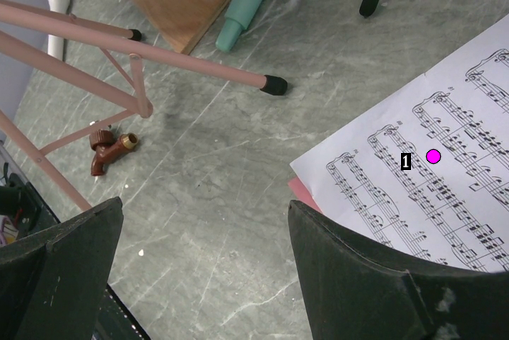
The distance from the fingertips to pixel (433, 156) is 20 cm.
